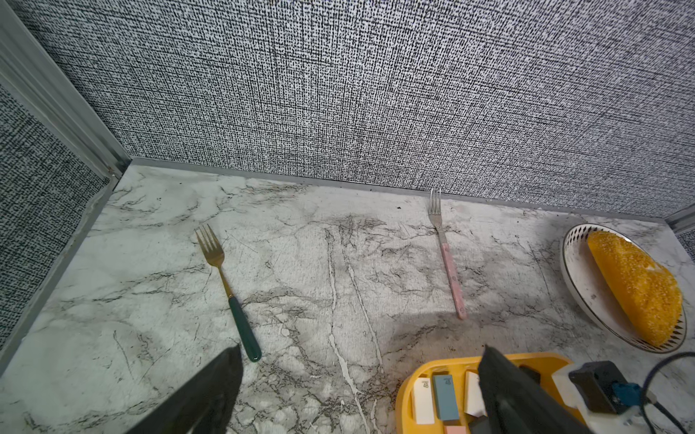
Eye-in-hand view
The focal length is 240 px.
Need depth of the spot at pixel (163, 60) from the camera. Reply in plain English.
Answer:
31.3 centimetres, roughly.
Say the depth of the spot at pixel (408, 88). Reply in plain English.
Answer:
The camera is 34.3 centimetres from the spot at pixel (408, 88).
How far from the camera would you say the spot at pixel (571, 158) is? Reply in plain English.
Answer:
About 43.6 centimetres from the camera.
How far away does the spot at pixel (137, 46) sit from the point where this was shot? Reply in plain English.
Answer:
30.2 centimetres, roughly.
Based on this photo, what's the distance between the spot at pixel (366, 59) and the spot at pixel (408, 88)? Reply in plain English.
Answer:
Estimated: 7.0 centimetres.
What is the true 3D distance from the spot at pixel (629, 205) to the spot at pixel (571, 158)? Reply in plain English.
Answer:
Best guess: 24.4 centimetres.
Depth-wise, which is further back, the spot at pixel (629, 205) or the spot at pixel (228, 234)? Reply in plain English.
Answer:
the spot at pixel (629, 205)
